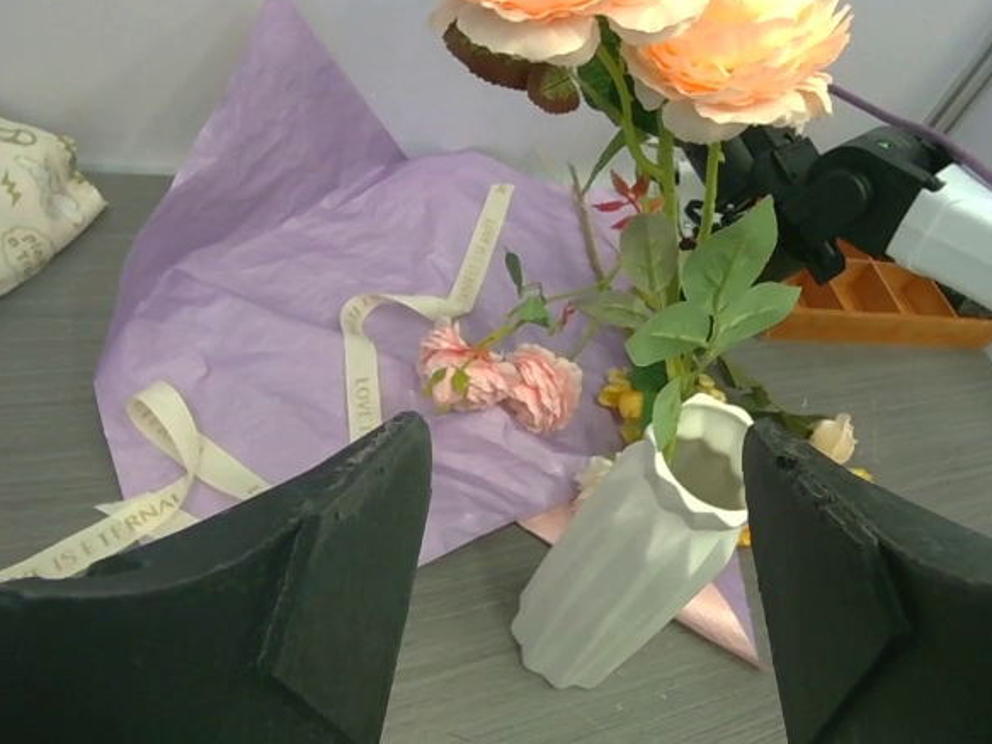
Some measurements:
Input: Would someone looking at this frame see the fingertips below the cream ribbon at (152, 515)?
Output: no
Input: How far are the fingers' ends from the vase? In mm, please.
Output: 225
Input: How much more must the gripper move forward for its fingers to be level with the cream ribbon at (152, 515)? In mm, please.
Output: 131
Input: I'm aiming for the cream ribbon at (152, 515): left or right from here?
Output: left
